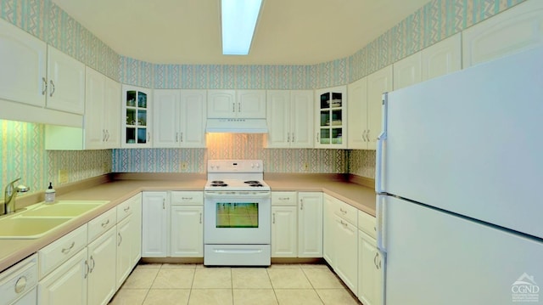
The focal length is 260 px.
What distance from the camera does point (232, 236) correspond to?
114 inches

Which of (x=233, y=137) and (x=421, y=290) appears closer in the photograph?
(x=421, y=290)

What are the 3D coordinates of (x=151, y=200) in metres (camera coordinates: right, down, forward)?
(-1.35, 0.53, 2.89)

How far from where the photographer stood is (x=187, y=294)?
2.36 m

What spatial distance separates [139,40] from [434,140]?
2.73 metres

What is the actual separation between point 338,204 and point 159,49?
252 cm

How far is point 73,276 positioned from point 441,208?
6.76 feet

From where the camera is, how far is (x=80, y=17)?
216 cm

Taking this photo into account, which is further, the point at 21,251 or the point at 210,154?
the point at 210,154

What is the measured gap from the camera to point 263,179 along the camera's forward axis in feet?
11.5

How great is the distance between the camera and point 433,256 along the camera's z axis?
1.05 metres

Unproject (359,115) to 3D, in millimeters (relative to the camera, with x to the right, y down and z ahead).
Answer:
(953, -405, 2793)

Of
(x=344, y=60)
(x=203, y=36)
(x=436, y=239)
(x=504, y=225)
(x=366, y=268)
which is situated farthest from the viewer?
(x=344, y=60)

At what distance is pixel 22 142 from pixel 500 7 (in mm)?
3234

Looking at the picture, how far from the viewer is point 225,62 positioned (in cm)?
324

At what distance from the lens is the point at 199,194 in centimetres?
292

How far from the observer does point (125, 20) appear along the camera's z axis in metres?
2.18

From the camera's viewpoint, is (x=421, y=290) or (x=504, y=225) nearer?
(x=504, y=225)

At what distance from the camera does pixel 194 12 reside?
2.02m

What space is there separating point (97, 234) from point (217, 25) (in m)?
1.92

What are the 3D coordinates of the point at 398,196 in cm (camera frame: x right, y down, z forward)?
(64, 22, 131)

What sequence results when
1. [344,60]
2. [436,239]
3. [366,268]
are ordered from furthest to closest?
[344,60]
[366,268]
[436,239]

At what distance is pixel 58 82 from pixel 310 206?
255 centimetres
